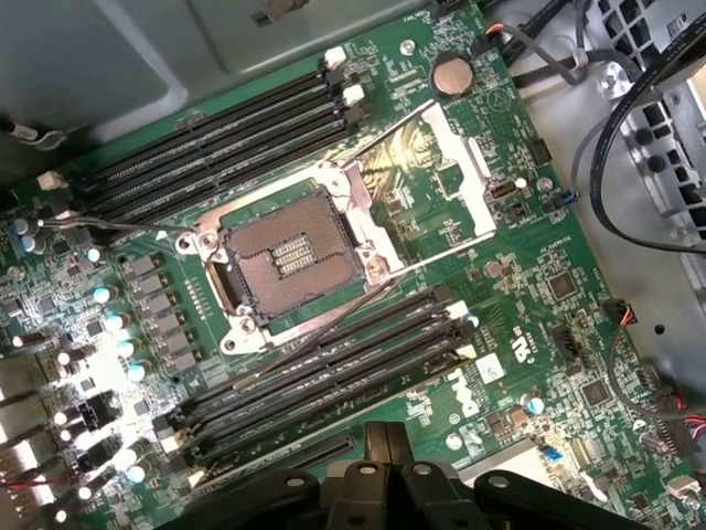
Estimate how far from the lens the point at column 99, row 384 is.
around 8.6 inches
I'd like to know the distance between the point at column 631, row 198 and the point at column 139, row 65.
around 10.3 inches
Give me the depth of the point at column 35, row 346.
around 8.6 inches
Tell me the distance from the viewpoint to the point at column 139, row 65.
around 7.2 inches
Camera-to-point at column 631, row 198 range?
around 9.7 inches
How far does the camera sit from the point at column 344, row 438?
around 8.4 inches
Estimate the true distance between the point at column 35, row 346 and the point at column 99, row 384.
around 1.5 inches
How far does the point at column 116, row 358 lie from the point of view of this shot?
around 8.6 inches
